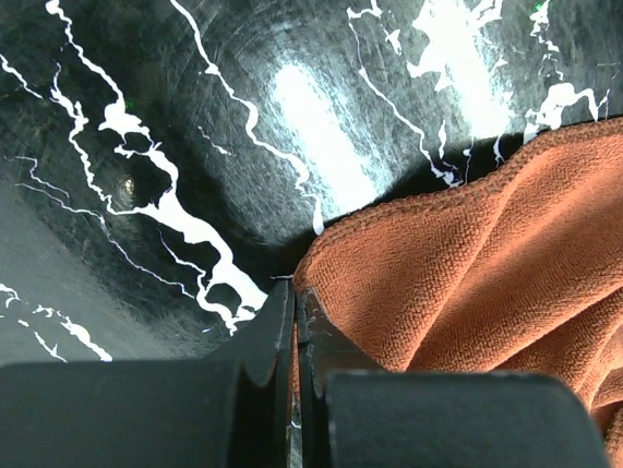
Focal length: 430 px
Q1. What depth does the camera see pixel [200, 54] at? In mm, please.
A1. approx. 116 mm

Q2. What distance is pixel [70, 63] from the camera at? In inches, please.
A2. approx. 4.3 in

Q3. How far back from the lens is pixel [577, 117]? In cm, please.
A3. approx. 15.7 cm

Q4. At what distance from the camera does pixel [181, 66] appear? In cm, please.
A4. approx. 11.6 cm

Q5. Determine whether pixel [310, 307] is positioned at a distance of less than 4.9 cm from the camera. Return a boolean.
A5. false

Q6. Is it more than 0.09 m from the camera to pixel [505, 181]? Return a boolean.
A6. true

